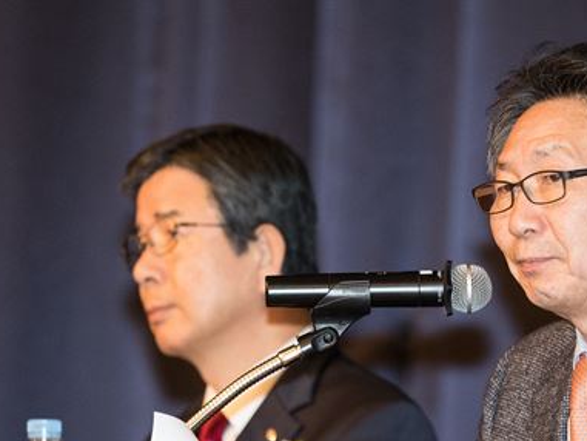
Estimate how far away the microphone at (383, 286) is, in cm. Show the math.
Edges: (264, 288), (492, 288)
Physical size across the view ≈ 24.3 cm
Apparent size = 492 − 264 = 228 px
Focal length ≈ 4920 px
Distance = focal length × physical size / apparent size = 4920 × 24.3 / 228 = 524.4 cm
